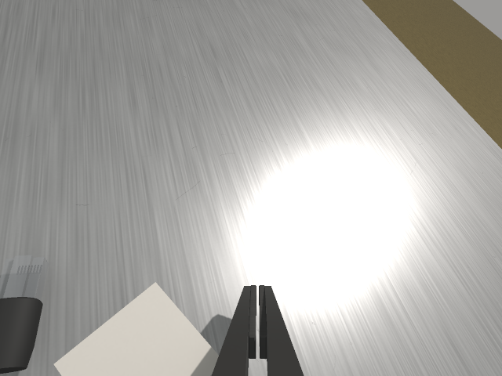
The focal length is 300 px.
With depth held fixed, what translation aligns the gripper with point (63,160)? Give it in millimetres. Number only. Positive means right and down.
[-95, -52]

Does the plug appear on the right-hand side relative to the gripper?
no

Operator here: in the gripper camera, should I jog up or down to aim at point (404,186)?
up

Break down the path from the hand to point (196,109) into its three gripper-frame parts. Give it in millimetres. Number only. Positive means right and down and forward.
[-40, -82, 83]

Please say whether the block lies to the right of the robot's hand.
no

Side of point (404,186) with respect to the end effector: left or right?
right

